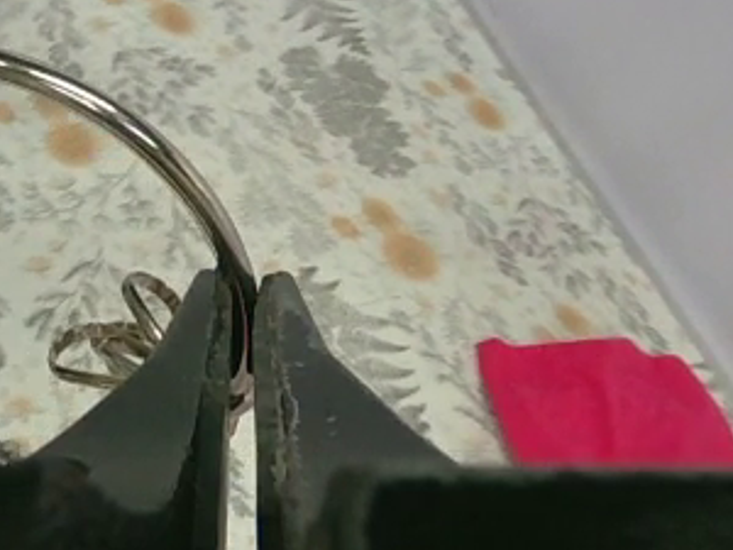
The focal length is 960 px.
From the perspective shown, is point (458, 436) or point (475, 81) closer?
point (458, 436)

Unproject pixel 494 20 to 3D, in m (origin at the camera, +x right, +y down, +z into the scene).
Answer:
(0.134, -0.266, 1.000)

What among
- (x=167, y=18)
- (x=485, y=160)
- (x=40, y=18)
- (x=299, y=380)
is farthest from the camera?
(x=485, y=160)

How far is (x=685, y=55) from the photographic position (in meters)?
0.83

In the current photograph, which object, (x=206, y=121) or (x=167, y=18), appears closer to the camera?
(x=206, y=121)

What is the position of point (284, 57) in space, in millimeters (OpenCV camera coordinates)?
(-70, -188, 812)

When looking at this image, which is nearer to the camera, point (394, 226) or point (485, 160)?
point (394, 226)

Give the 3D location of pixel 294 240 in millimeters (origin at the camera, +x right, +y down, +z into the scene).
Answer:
(-53, -25, 693)

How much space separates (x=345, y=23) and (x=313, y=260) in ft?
0.97

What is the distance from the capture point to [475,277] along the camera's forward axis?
2.486 feet

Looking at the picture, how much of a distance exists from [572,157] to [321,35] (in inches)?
10.36

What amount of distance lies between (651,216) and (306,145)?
13.05 inches

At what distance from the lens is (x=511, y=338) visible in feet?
2.42

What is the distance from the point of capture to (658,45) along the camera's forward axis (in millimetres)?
853

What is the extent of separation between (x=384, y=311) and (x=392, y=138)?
0.18 m

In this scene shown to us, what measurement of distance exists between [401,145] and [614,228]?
210mm

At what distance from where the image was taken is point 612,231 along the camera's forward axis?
2.870ft

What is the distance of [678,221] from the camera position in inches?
34.12

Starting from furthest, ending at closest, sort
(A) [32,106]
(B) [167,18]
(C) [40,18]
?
1. (B) [167,18]
2. (C) [40,18]
3. (A) [32,106]

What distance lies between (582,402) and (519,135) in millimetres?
296

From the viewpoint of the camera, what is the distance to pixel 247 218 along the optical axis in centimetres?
68.4

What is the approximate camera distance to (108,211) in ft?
2.07

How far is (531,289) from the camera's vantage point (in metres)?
0.78
